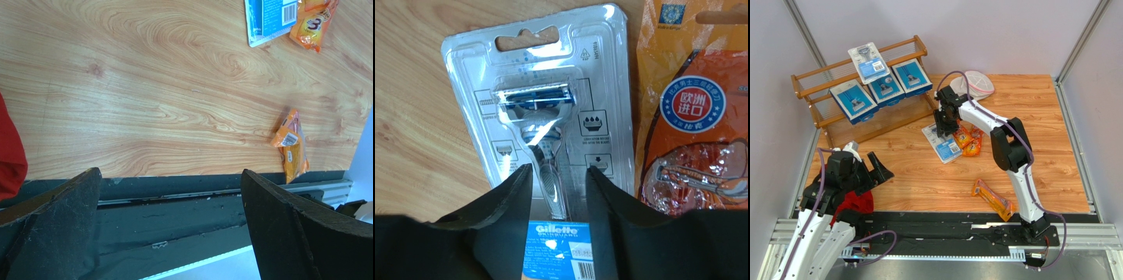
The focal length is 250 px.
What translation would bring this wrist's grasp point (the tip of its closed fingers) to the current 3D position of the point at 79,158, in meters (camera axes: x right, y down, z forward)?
(-0.104, 0.000, 0.111)

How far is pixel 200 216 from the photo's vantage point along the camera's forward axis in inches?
15.75

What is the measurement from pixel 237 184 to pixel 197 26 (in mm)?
270

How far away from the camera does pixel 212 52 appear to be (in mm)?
327

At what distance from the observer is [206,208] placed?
404 mm

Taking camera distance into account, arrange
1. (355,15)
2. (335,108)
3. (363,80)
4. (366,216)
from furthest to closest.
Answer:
(363,80) → (335,108) → (355,15) → (366,216)

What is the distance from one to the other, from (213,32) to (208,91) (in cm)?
7.3

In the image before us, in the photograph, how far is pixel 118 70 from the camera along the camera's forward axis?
260 mm

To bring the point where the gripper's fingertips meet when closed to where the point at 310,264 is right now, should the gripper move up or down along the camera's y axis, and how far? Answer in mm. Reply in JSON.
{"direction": "down", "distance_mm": 17}

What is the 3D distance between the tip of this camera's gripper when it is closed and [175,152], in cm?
18.8

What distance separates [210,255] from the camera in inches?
17.38

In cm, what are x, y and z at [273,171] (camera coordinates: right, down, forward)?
(17.0, 6.3, 50.2)

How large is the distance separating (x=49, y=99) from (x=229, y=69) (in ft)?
0.769

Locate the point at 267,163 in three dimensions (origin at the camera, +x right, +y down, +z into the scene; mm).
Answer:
(151, 43, 480)

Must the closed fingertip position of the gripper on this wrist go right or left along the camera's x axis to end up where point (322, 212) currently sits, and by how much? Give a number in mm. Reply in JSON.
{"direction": "right", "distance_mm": 55}

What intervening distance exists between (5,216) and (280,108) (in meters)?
0.444

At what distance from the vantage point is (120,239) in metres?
0.314

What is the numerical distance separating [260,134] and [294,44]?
160 millimetres

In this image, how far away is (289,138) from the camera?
1.446 feet

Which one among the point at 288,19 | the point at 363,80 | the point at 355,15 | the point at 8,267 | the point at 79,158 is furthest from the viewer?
the point at 363,80

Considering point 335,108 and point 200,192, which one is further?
point 335,108

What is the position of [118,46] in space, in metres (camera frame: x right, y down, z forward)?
(-0.069, -0.094, 0.253)

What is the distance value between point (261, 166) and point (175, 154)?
0.203m

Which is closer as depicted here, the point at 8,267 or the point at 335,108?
the point at 8,267

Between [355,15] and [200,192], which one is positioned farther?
[355,15]

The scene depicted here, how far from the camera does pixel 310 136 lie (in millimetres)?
552

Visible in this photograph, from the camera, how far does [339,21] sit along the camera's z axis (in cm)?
49.2
